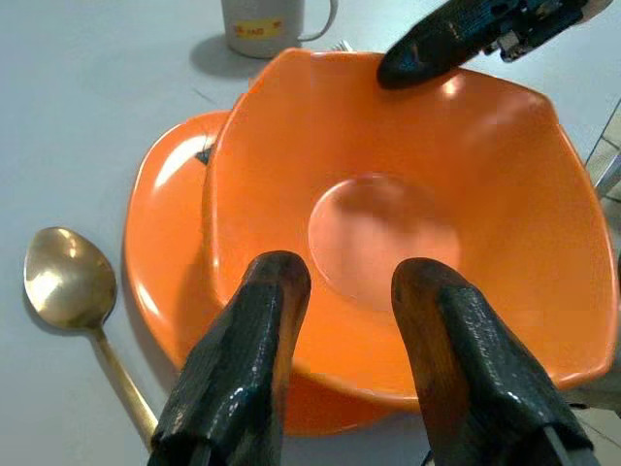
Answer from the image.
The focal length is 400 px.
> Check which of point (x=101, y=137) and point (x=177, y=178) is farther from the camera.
point (x=101, y=137)
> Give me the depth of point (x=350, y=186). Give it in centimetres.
25.4
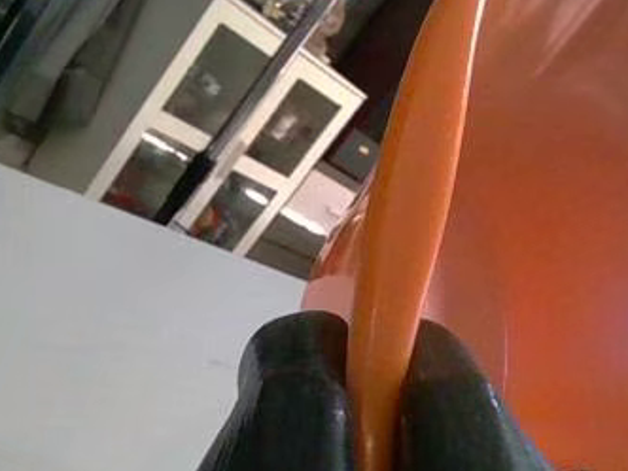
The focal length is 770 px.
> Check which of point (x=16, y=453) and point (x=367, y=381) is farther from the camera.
point (x=16, y=453)
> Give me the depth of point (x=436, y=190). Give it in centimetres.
8.0
